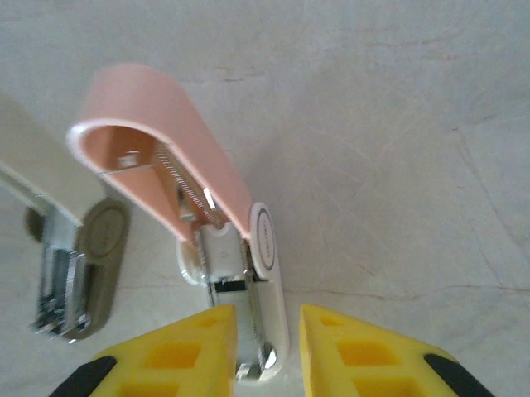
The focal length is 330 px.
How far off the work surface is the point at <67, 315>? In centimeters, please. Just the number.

1.8

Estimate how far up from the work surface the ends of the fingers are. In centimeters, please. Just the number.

3.1

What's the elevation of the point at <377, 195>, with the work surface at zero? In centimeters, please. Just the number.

0.0

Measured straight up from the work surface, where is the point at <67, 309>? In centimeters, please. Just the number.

1.8

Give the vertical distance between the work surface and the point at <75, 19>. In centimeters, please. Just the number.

0.0

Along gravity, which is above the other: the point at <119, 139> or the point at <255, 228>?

point at <119, 139>

